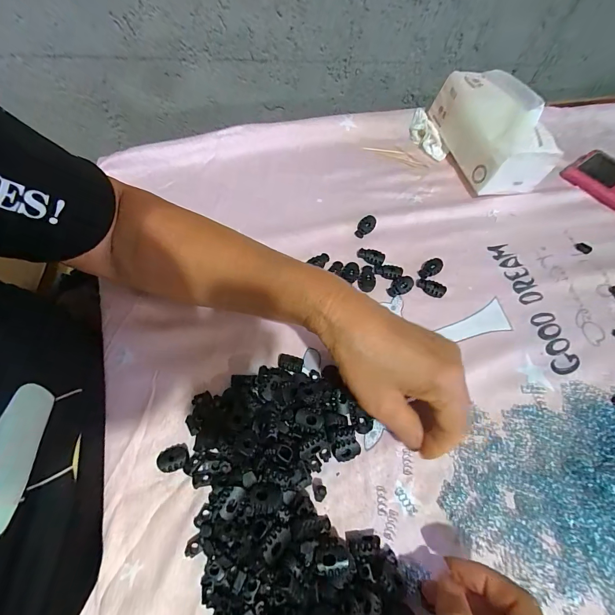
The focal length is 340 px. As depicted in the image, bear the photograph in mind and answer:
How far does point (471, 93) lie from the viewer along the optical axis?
1.417ft

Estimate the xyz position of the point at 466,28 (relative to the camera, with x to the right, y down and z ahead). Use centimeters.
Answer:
(31.4, -54.9, 67.2)

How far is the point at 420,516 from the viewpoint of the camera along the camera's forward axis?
0.26 m

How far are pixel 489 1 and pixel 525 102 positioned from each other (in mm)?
420

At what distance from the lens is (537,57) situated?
2.463 ft

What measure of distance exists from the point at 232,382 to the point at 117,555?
5.41 inches

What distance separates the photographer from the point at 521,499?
10.42 inches

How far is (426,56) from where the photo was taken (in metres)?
0.71

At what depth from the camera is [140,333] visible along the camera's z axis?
31.4 cm

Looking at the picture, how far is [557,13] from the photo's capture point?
2.294 feet

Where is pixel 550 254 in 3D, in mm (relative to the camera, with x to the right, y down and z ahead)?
(286, -62, 401)

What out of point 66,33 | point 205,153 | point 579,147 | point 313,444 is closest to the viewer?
point 313,444

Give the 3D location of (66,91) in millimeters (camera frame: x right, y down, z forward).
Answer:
(-459, -412, 652)

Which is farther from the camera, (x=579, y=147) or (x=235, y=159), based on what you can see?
(x=579, y=147)

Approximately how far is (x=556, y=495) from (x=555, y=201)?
1.190ft

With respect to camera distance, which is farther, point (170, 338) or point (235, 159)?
point (235, 159)

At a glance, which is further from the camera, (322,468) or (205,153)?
(205,153)

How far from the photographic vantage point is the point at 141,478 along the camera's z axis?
0.26 meters

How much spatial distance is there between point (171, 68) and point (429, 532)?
2.677 ft

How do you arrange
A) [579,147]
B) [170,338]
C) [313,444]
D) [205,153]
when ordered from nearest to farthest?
[313,444] < [170,338] < [205,153] < [579,147]

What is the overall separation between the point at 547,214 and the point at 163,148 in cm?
48.9

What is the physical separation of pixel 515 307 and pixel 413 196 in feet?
0.59

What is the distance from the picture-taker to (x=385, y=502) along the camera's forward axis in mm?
263
